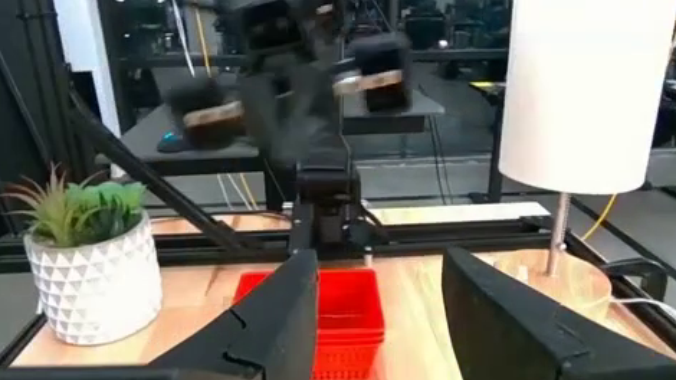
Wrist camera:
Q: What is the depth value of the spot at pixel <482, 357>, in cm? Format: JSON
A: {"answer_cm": 8.3}
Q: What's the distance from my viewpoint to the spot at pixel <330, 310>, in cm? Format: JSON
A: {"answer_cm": 55.5}
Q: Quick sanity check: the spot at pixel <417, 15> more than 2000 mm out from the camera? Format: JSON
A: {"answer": true}
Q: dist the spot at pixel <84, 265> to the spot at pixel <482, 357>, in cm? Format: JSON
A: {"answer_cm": 51.6}
